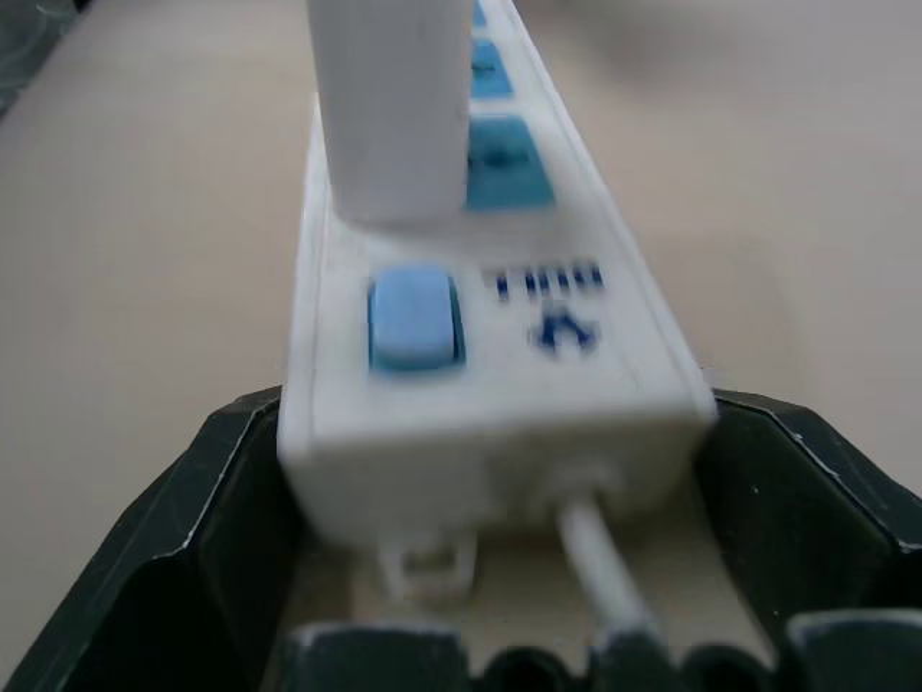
What width must the gripper clear to close on the blue switch at (414, 317)?

1.2 cm

Camera-to-power strip at (491, 364) range?

7.5 cm

